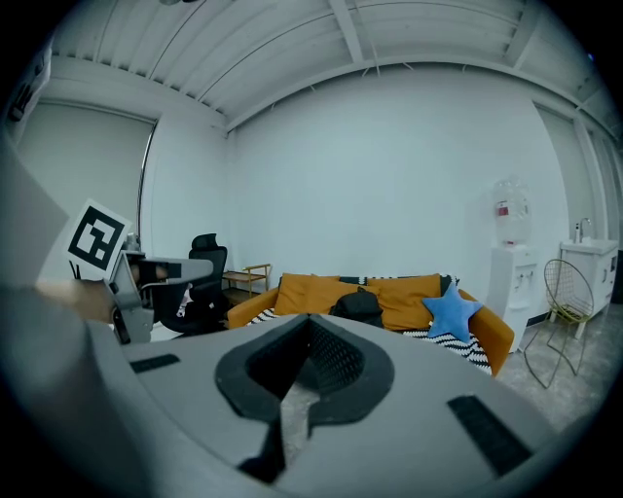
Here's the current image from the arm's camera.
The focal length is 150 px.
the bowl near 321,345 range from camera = Not in this picture
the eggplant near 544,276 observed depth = Not in this picture
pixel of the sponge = Not in frame
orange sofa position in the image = 409,292
